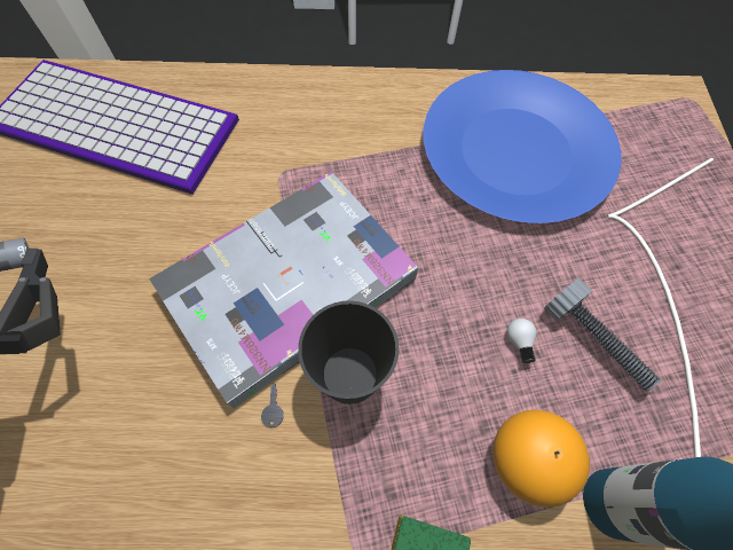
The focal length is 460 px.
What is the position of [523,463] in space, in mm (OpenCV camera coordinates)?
(130, 155, 382)

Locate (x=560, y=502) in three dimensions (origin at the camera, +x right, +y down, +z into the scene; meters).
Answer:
(0.160, 0.188, 0.382)

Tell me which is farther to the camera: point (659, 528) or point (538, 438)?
point (538, 438)

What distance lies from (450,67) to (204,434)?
1654 millimetres

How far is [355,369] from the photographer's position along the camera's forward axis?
18.79 inches

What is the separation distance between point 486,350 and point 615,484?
164mm

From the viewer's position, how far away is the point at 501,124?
62.7cm

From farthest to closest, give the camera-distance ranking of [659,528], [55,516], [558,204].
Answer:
[558,204], [55,516], [659,528]

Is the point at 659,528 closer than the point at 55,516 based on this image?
Yes

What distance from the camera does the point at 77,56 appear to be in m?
1.241

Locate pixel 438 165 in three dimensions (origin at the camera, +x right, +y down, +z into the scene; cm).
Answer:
(8.9, -13.5, 57.3)

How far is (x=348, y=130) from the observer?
0.623 m

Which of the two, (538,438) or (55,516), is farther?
(55,516)

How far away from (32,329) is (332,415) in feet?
0.875

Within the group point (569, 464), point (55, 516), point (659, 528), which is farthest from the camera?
point (55, 516)

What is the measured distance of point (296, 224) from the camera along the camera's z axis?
20.60 inches

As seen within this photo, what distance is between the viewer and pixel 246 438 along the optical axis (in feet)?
1.477

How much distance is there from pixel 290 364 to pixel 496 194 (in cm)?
32.2

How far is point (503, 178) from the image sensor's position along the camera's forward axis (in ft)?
1.927

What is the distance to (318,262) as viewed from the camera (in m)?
0.502

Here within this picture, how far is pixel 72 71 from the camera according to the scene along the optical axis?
638 millimetres

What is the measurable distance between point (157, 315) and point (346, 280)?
0.210m

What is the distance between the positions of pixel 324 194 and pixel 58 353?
1.081 feet
